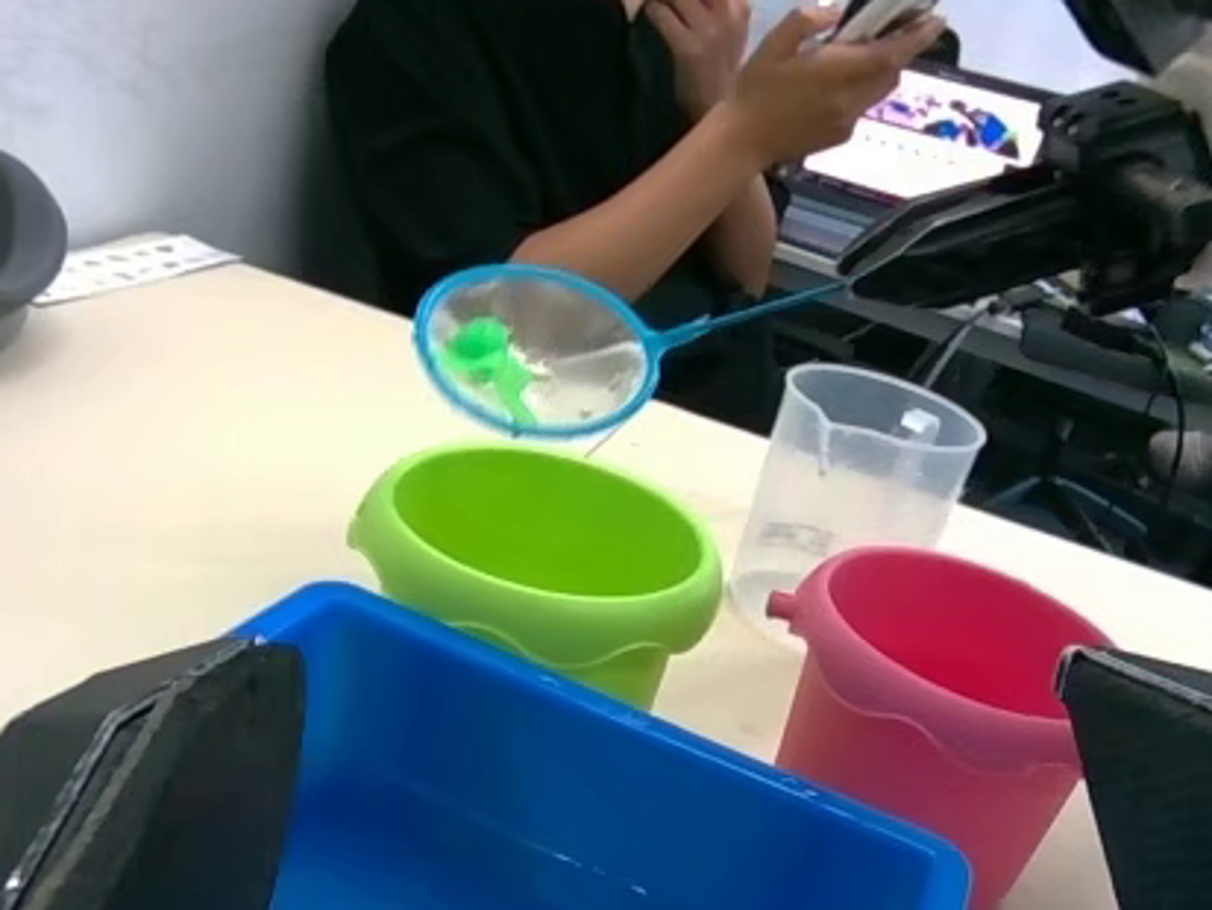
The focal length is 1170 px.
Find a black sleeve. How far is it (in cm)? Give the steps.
Location: (435, 168)
Edges: (342, 152), (499, 96)
Size in pixels = √((499 − 342)² + (152 − 96)²) = 167 px
Physical size ≈ 13.4 cm
Depth = focal length × physical size ÷ size in pixels = 1170 × 13.4 ÷ 167 = 93.9 cm
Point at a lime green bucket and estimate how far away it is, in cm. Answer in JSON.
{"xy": [547, 556], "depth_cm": 44.7}
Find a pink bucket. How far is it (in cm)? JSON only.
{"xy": [925, 711], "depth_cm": 34.3}
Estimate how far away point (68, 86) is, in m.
0.757
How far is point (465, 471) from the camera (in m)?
0.415
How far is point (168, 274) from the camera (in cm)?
80.6
